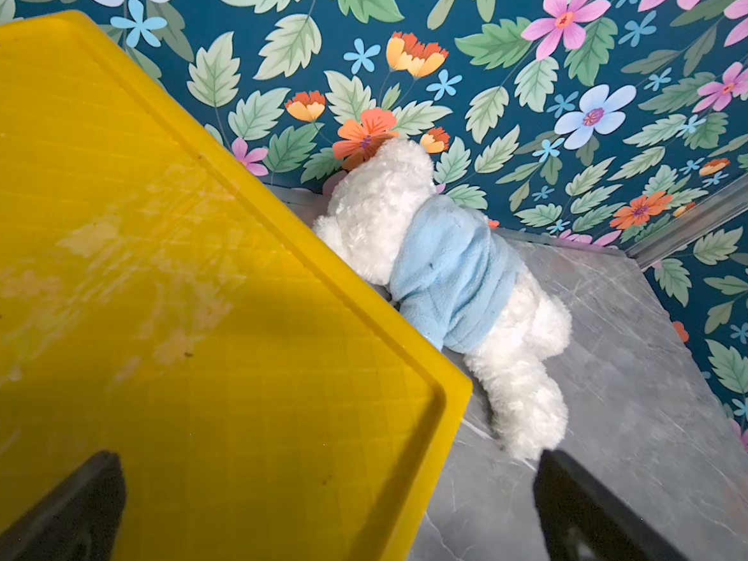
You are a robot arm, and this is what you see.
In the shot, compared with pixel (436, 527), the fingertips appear higher.
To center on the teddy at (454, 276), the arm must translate right.
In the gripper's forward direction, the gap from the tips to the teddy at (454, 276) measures 25.6 centimeters.
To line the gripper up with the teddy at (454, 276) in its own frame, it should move 10.3 centimeters to the right and 11.6 centimeters down.
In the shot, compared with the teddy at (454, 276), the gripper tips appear lower.
